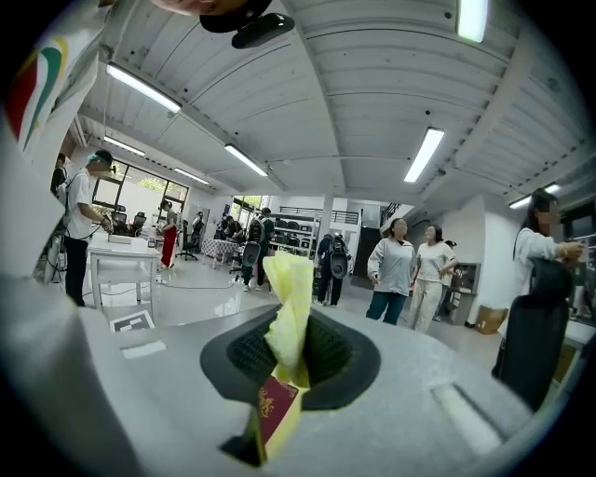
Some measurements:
am i right that the spot at pixel (192, 236) is further from camera than the spot at pixel (301, 170)
Return JSON.
Answer:
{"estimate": true}
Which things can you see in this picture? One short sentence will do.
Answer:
I can see several people, a crumpled yellow item, a dark red booklet with a gold emblem, a white table, a black chair and some shelves.
Compute the depth of the cloth at (290, 306) in camera coordinates. In feet, please. Return JSON.
Answer:
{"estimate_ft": 0.3}
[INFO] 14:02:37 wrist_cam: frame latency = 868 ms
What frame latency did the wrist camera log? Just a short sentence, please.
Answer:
The logged frame latency was 868 ms.
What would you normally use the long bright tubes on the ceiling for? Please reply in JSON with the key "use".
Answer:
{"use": "lighting the room"}
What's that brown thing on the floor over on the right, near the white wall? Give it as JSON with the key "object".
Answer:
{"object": "cardboard box"}
